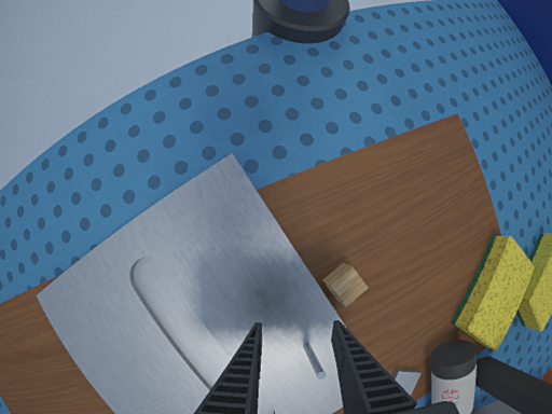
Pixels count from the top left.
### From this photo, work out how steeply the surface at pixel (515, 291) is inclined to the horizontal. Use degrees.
0

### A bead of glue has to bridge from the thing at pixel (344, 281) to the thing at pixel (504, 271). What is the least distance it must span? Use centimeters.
10.9

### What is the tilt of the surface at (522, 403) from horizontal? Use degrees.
90

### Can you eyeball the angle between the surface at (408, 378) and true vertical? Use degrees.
90

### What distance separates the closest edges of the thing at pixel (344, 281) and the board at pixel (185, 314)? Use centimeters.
0.5

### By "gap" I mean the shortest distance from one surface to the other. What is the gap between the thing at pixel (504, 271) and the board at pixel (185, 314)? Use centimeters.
8.4

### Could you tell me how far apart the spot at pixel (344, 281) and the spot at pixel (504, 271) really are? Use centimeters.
16.0

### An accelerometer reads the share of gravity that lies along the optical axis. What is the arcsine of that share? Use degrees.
83

